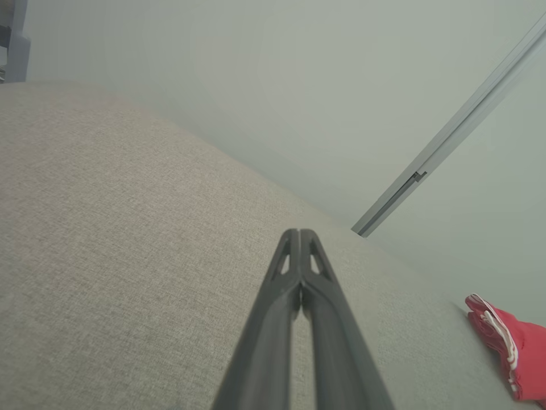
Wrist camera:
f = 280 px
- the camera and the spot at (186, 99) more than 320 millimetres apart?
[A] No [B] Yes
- [B] Yes
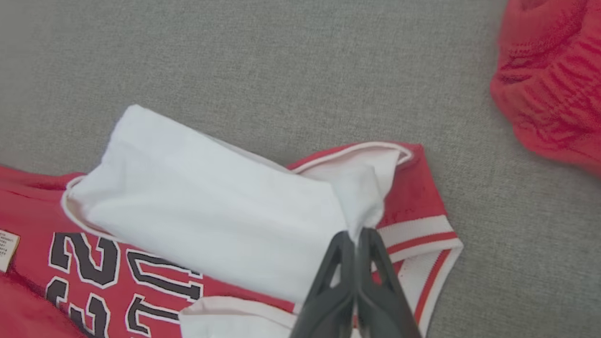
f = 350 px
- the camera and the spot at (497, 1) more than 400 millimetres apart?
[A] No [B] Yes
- [A] No
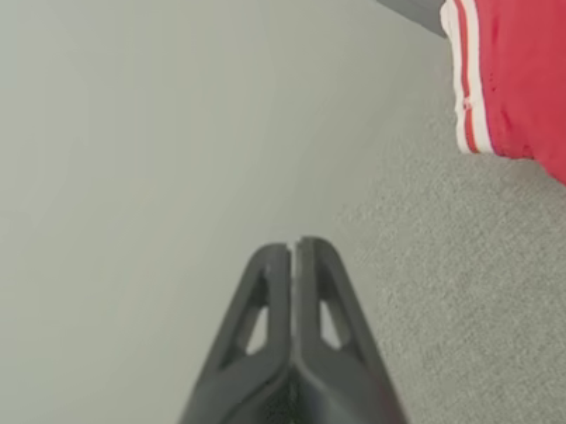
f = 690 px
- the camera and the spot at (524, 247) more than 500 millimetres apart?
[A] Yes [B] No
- [B] No
